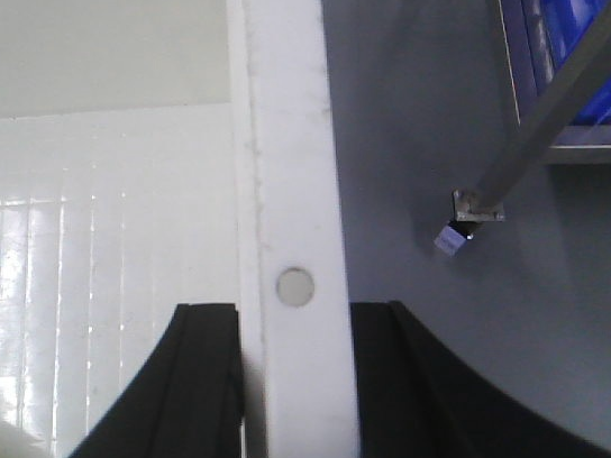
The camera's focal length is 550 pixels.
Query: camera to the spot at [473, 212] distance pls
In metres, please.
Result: 1.130
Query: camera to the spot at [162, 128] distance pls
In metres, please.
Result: 0.307
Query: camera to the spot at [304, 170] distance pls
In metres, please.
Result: 0.094
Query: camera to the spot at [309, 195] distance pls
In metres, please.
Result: 0.092
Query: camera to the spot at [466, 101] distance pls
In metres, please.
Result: 1.315
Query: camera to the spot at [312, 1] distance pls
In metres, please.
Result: 0.105
